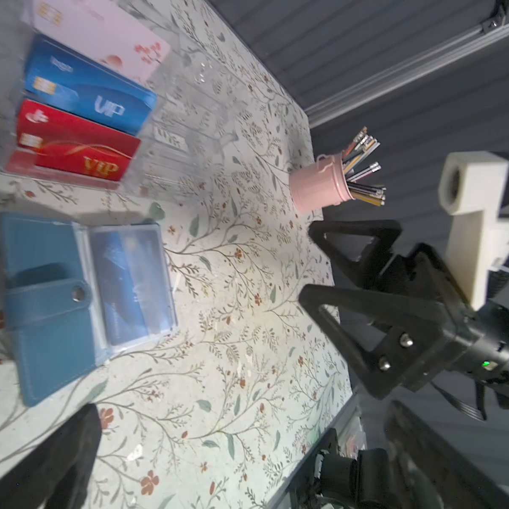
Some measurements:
between the blue credit card located at (125, 286) and the blue VIP card located at (88, 88), the one closer to the fingertips is the blue credit card.
Increasing the gripper's distance from the card holder located at (44, 303) requires a lateral move to the right.
Camera depth of the blue credit card located at (125, 286) relative to the card holder located at (44, 303): farther.
Sliding the blue VIP card located at (88, 88) over to the card holder located at (44, 303) would move it in the image in this vertical direction: down.
